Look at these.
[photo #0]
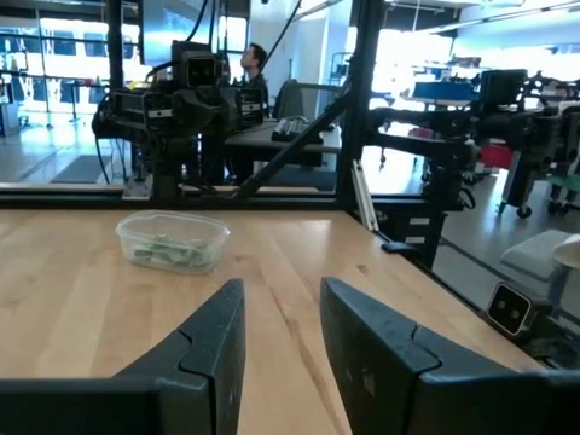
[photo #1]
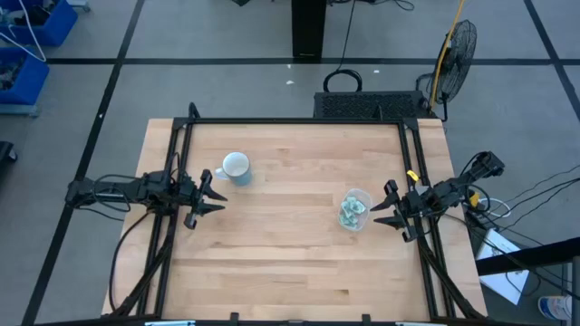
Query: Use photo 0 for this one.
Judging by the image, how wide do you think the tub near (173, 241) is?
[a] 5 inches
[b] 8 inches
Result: a
